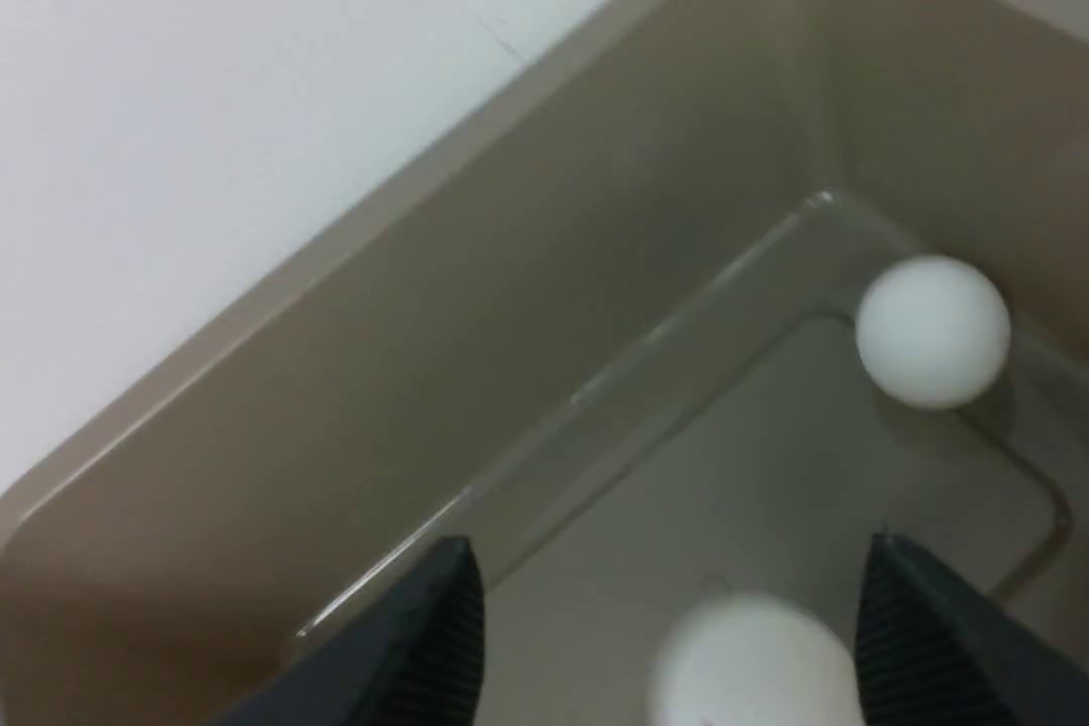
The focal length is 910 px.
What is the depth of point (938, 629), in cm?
9.2
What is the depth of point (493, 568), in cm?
28.7
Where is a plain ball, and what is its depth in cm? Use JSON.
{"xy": [934, 329], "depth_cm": 24.3}
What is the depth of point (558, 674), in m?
0.263
